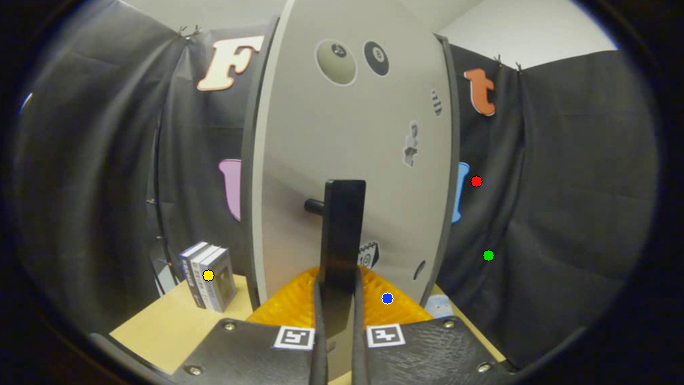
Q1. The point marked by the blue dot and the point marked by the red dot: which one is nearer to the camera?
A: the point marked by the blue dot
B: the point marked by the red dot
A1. A

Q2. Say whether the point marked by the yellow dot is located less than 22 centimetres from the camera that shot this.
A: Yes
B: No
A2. B

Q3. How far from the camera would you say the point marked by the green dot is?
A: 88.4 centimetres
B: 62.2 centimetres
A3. A

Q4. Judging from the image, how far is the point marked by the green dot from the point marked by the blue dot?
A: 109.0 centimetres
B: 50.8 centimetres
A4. A

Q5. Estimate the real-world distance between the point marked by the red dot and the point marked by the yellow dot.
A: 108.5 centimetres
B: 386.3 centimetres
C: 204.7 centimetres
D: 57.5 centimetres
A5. A

